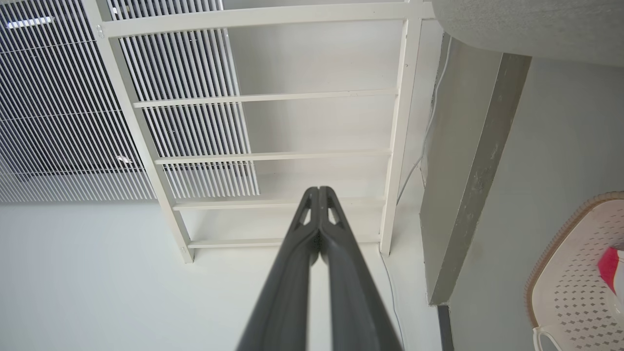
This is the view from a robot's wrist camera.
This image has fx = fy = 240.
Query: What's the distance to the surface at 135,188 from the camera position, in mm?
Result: 1100 mm
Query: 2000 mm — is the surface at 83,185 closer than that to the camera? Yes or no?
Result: yes
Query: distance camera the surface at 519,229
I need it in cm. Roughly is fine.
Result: 58 cm
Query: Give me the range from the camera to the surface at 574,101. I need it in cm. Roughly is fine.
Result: 43 cm
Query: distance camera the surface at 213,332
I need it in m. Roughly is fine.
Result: 0.93 m
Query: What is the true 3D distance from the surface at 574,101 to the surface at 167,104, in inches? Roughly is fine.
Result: 40 in
